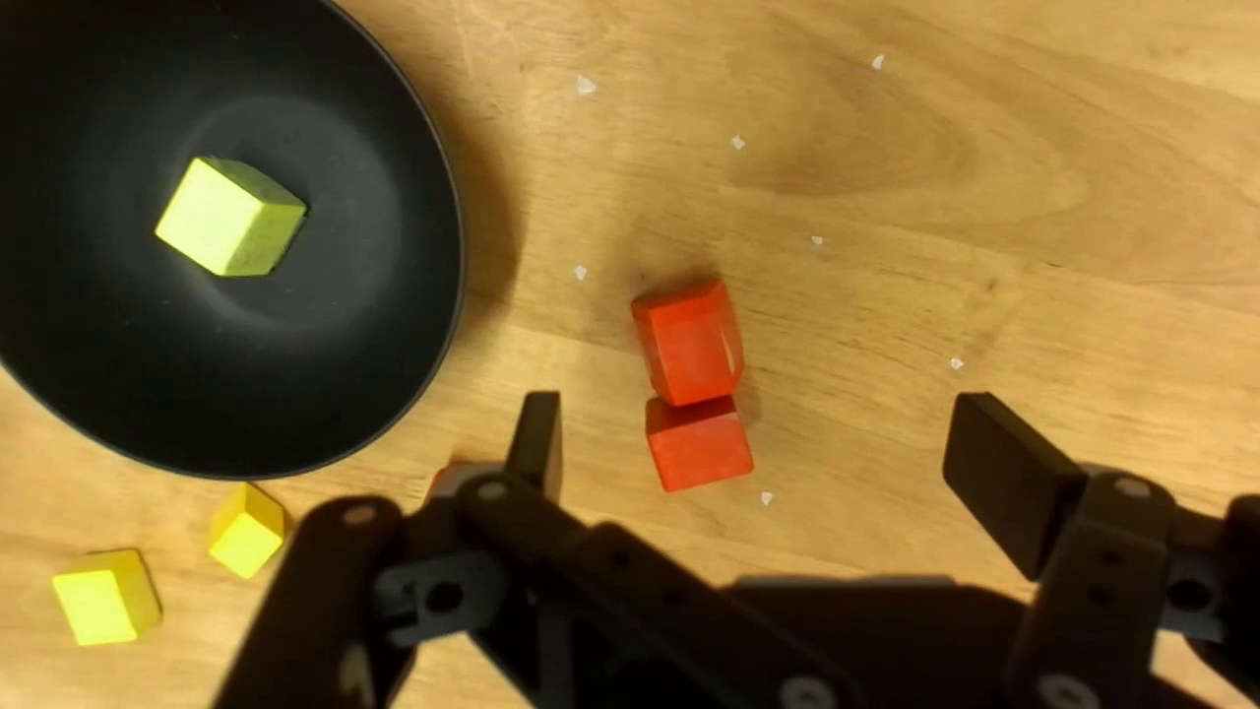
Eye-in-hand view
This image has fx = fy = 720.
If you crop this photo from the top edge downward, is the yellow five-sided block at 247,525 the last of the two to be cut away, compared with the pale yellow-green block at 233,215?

yes

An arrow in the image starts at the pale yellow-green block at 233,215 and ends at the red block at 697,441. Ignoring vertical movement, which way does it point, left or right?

right

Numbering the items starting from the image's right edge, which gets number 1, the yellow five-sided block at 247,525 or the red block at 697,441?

the red block

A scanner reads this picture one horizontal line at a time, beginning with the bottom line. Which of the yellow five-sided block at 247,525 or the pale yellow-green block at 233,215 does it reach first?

the yellow five-sided block

